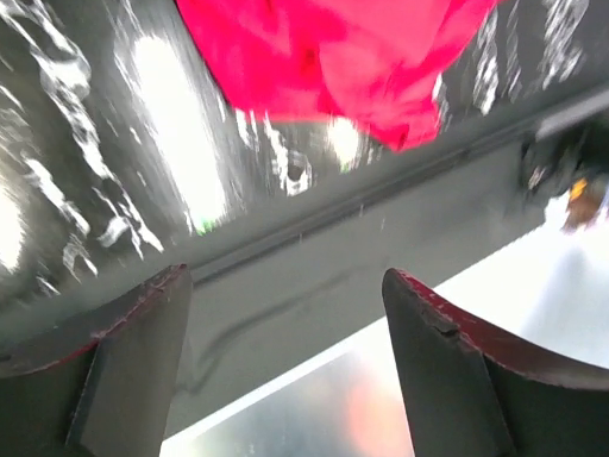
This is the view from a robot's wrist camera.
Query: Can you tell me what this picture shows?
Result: A gripper's two dark fingers point toward the edge of a shiny black, white-veined surface with a bright red cloth lying on it.
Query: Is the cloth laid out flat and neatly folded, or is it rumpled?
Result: The cloth looks rumpled rather than neatly folded.
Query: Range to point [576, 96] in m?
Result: 0.510 m
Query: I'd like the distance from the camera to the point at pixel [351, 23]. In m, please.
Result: 0.323 m
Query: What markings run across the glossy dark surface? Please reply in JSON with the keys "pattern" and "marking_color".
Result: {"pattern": "irregular marble-like veins", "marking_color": "white"}
